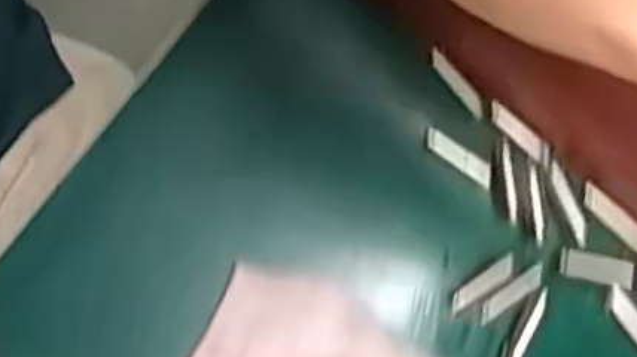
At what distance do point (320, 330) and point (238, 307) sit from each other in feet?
0.089

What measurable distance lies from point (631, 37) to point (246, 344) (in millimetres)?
167

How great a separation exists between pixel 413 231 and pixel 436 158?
0.085ft

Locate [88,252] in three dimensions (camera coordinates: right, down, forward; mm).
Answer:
(-74, 24, 294)

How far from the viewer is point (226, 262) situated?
29.8cm

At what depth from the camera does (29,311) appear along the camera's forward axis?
287 millimetres

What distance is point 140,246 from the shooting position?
297 millimetres

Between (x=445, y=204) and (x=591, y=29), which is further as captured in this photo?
(x=445, y=204)

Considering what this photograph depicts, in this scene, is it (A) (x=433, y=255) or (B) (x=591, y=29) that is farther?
(A) (x=433, y=255)

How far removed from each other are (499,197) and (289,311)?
3.12 inches

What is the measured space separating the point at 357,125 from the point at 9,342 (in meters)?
0.132

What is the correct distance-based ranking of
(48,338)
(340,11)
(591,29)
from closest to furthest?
(591,29), (48,338), (340,11)

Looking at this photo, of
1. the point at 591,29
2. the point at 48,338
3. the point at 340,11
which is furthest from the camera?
the point at 340,11

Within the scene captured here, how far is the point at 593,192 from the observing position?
311 millimetres

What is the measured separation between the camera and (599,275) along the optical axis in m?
0.306

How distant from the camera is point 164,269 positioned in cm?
29.6

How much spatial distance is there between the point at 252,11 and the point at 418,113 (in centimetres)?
6.7

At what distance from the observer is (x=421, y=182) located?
1.013ft

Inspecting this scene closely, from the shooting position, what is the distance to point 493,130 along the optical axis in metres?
0.311

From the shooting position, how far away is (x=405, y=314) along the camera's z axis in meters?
0.298

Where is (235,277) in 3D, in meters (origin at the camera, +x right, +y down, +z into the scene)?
(-0.026, 0.031, 0.293)

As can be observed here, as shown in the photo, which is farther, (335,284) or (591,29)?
(335,284)

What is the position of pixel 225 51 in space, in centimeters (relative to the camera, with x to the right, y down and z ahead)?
(-3.2, -4.3, 31.3)
